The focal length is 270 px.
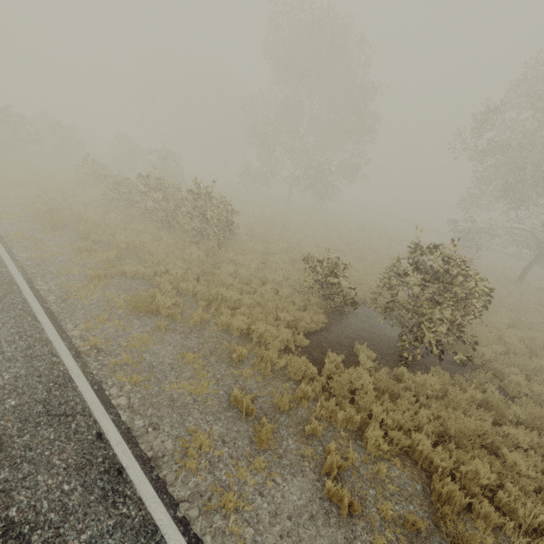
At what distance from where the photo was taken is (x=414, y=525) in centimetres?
421

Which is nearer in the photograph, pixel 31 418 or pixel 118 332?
pixel 31 418

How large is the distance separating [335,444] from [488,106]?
21364mm

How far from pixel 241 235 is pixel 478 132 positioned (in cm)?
1692

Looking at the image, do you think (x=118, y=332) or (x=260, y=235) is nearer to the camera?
(x=118, y=332)

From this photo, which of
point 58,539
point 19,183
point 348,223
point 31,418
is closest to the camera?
point 58,539

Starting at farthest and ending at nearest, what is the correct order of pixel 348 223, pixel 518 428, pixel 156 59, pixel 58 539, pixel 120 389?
pixel 156 59
pixel 348 223
pixel 518 428
pixel 120 389
pixel 58 539

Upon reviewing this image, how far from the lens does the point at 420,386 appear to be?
712 cm

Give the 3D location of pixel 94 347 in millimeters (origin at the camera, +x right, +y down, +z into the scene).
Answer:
(-3884, 1649, 5961)

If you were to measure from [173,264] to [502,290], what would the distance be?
20030mm

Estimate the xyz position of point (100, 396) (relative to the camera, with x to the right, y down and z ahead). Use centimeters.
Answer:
(-305, 222, 484)

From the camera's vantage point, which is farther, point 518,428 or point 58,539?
point 518,428

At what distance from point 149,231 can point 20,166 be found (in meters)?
12.6

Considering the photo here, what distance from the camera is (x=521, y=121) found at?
687 inches

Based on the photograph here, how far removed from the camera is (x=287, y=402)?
550 cm

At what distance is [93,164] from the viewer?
17.0 metres

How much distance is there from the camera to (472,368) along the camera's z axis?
29.9 ft

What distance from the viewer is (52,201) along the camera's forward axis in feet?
42.3

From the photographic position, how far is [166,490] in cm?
384

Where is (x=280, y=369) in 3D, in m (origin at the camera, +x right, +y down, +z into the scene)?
(0.20, 2.43, 6.79)

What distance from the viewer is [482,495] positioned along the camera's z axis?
190 inches
